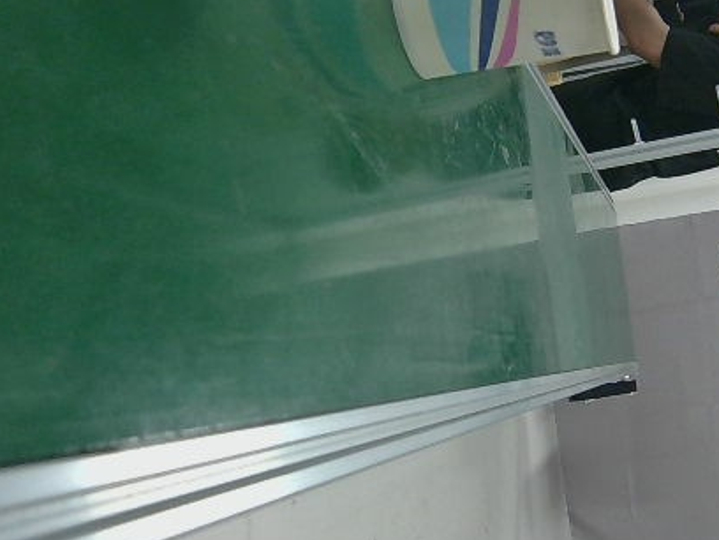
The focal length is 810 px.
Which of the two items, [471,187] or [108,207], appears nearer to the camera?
[108,207]

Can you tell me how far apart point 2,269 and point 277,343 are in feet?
0.273

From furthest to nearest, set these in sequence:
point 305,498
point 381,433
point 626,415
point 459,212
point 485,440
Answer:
point 626,415 → point 485,440 → point 305,498 → point 459,212 → point 381,433

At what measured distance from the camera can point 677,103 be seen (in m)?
1.652

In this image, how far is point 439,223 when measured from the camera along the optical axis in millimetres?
352

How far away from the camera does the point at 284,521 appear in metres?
0.592

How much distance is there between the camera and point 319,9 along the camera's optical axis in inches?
10.26

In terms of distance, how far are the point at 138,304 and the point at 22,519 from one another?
0.144 ft

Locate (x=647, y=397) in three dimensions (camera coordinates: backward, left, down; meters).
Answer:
(-1.502, -0.549, 0.244)

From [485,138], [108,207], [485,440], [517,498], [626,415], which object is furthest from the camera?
[626,415]

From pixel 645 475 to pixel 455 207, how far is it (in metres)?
1.301

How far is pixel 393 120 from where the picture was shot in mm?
314

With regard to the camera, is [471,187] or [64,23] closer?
[64,23]

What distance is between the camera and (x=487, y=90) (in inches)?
19.09

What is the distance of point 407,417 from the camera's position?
280 mm

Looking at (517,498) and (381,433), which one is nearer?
(381,433)

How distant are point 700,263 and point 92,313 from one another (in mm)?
1499

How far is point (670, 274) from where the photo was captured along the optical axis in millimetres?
1499

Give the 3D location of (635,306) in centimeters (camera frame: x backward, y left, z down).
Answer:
(-152.1, -52.9, 6.9)

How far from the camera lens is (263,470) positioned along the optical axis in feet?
0.625

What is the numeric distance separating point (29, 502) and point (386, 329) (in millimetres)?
156

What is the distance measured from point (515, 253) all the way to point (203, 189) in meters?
0.342

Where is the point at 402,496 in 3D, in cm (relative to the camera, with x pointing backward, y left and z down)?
(-79.6, -4.3, 22.4)
